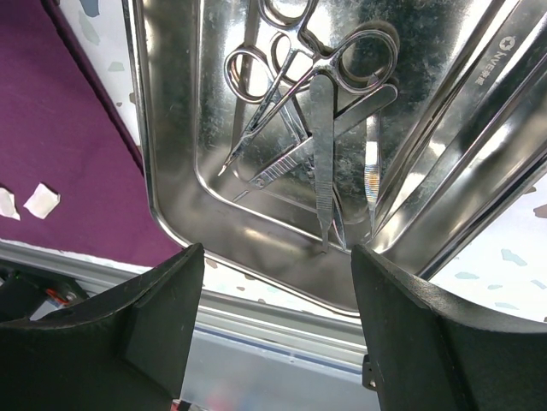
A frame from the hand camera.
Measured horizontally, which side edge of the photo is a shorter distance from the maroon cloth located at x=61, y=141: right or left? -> Left.
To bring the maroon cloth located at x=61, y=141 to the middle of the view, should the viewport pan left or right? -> Left.
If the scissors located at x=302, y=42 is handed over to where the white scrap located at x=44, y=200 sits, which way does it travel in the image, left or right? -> Left.
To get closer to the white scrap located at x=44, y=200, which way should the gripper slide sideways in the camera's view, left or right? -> Left.
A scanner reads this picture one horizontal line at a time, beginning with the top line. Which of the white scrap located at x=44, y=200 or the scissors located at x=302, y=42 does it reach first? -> The scissors.
